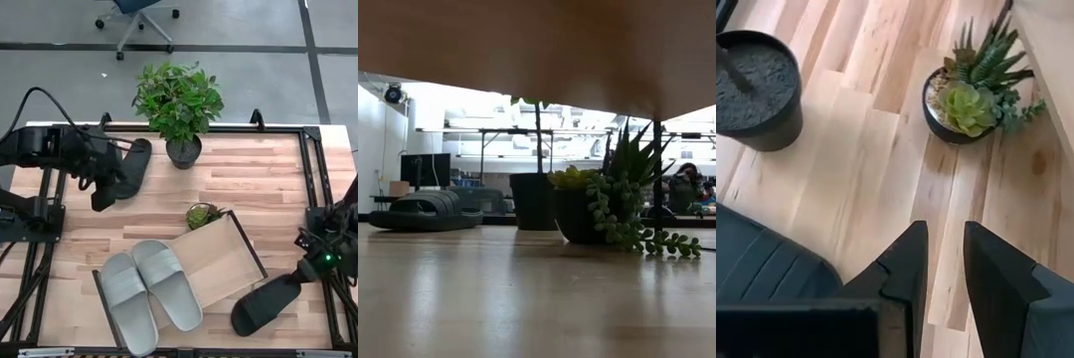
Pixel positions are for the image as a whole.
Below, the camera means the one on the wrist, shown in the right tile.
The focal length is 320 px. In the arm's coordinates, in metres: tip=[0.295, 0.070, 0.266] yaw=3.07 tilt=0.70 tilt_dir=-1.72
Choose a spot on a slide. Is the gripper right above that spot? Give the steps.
Slide: at (732, 253)
Going straight down, the gripper lands at: (915, 280)
Gap right in the picture ≈ -0.189 m
Gap up in the picture ≈ 0.024 m
Picture right, in the arm's axes = (cos(yaw), sin(yaw)) = (cos(3.07), sin(3.07)) = (-0.997, 0.072)
Picture up, in the arm's axes = (-sin(yaw), cos(yaw)) = (-0.072, -0.997)
Move = gap right × picture right + gap up × picture up = -0.189 × (-0.997, 0.072) + 0.024 × (-0.072, -0.997) = (0.187, -0.038) m
New position = tip + move = (0.295, 0.070) + (0.187, -0.038) = (0.482, 0.032) m
Length of the move = √(0.187² + (-0.038)²) = 0.191 m
Lined up (within 0.02 m)? 0.191 ≥ 0.02, so no
